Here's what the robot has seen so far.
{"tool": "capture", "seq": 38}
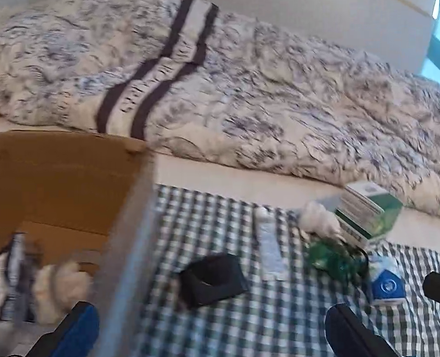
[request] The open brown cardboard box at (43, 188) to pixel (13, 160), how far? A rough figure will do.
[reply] About 6 cm.
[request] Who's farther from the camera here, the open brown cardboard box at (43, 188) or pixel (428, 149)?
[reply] Pixel (428, 149).
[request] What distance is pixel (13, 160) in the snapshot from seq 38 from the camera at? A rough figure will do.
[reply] About 27 cm.
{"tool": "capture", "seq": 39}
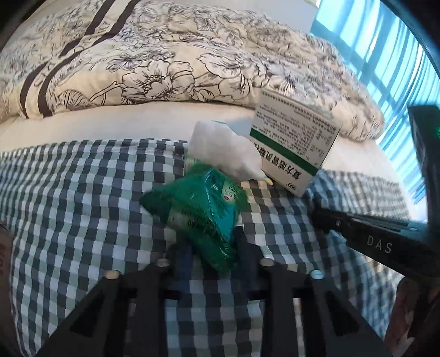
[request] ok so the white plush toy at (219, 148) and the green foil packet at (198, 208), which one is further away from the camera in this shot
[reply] The white plush toy.
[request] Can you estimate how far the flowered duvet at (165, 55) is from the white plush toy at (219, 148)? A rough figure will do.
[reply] About 21 cm.
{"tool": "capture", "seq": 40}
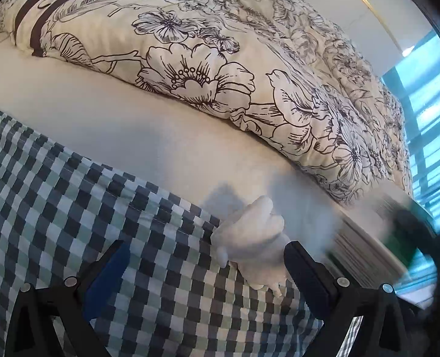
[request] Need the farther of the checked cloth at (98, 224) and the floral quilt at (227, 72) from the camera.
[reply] The floral quilt.
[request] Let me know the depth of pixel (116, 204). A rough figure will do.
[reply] About 11 cm.
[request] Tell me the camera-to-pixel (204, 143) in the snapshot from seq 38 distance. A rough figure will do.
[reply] About 50 cm.
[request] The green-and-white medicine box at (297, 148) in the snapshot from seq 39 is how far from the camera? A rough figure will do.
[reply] About 13 cm.
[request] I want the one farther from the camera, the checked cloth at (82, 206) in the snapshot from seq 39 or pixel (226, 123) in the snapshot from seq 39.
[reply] Pixel (226, 123) in the snapshot from seq 39.
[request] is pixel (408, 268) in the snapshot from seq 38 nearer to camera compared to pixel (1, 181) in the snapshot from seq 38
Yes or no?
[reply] No.
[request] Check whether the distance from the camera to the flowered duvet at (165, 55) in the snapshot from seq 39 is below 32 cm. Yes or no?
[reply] Yes.
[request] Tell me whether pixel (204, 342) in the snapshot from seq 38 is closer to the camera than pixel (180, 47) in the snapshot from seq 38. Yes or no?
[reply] Yes.
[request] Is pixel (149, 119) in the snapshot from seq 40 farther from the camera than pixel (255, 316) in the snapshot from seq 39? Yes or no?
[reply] Yes.
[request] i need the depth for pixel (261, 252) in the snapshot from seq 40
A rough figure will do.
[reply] About 12 cm.
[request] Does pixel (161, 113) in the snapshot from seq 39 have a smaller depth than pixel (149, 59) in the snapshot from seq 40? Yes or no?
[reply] No.
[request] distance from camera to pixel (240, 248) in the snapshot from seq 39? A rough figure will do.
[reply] About 9 cm.
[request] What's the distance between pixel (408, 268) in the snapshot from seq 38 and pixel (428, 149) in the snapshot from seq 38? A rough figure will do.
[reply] About 35 cm.
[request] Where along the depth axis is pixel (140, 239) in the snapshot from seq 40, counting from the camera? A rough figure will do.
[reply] About 11 cm.
